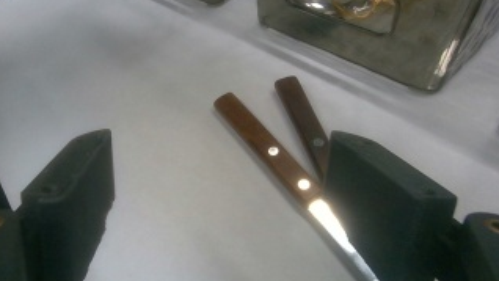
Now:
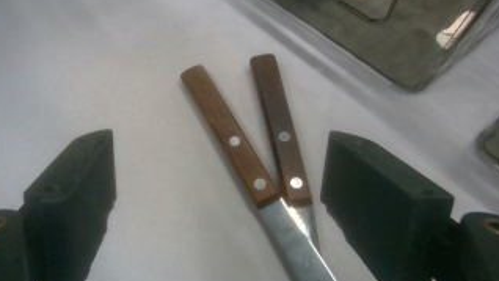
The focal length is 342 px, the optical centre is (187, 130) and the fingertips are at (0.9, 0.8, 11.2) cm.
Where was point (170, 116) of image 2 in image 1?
[208, 139]
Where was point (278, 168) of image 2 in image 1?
[318, 170]
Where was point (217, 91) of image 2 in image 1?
[249, 112]
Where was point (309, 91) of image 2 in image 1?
[333, 103]
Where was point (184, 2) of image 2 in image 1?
[206, 45]
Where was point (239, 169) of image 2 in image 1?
[280, 174]
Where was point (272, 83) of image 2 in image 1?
[298, 99]
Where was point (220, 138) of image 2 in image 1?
[259, 151]
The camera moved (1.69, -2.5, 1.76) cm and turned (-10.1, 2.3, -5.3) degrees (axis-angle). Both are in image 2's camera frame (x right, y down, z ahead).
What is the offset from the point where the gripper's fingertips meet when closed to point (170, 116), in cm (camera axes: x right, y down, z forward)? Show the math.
In image 1: (208, 139)
Lens distortion: small
Without the rotation = (208, 139) rotated by (10.1, -2.3, 5.3) degrees = (196, 80)
Disparity in y = 80 − 116 = -36 px
Pixels from centre = 80 − 130 = -50 px
Depth = (focal length × move down − pixels from centre × move ahead) / disparity = (342 × (-2.5) − (-50) × 1.76) / (-36) = (-855 − (-88)) / (-36) = -767 / (-36) = 21.3 cm
Right of the camera = (x − centre x) × depth / focal length = (170 − 187) × 21.3 / 342 = -1.1 cm
Down from the camera = (y − centre y) × depth / focal length = (116 − 130) × 21.3 / 342 = -0.9 cm
Offset = (right, down, depth) − fingertips = (-1.1, -0.9, 21.3) − (0.9, 0.8, 11.2) = (-2.0, -1.7, 10.1) cm
Between the fingers? no
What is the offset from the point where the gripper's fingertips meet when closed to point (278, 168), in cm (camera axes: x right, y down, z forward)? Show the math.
In image 1: (318, 170)
Lens distortion: small
Without the rotation = (318, 170) rotated by (10.1, -2.3, 5.3) degrees = (300, 120)
Disparity in y = 120 − 168 = -48 px
Pixels from centre = 120 − 130 = -10 px
Depth = (focal length × move down − pixels from centre × move ahead) / disparity = (342 × (-2.5) − (-10) × 1.76) / (-48) = (-855 − (-17.6)) / (-48) = -837.4 / (-48) = 17.4 cm
Right of the camera = (x − centre x) × depth / focal length = (278 − 187) × 17.4 / 342 = 4.6 cm
Down from the camera = (y − centre y) × depth / focal length = (168 − 130) × 17.4 / 342 = 1.9 cm
Offset = (right, down, depth) − fingertips = (4.6, 1.9, 17.4) − (0.9, 0.8, 11.2) = (3.7, 1.1, 6.2) cm
Between the fingers? no
